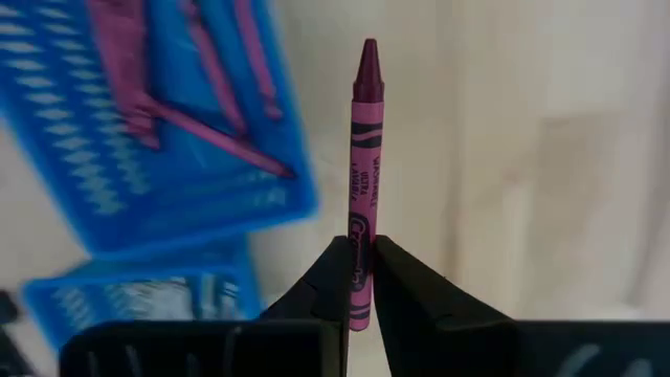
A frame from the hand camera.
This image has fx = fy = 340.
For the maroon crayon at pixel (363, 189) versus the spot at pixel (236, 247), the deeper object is the spot at pixel (236, 247).
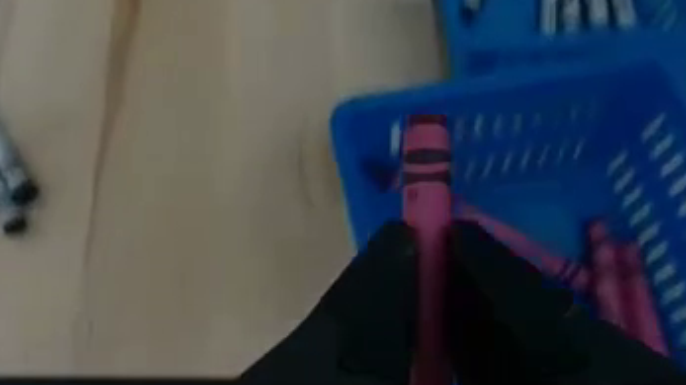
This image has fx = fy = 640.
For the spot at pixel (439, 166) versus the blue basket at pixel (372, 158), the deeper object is the blue basket at pixel (372, 158).
